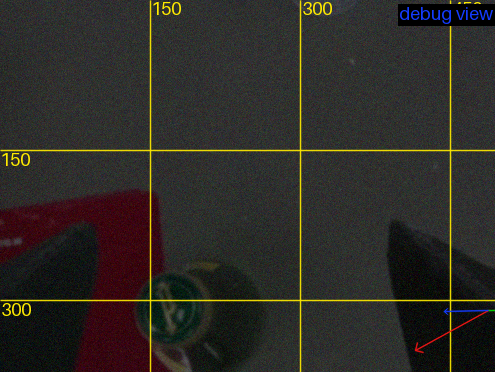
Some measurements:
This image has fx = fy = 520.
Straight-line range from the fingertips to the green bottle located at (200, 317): 2.2 in.
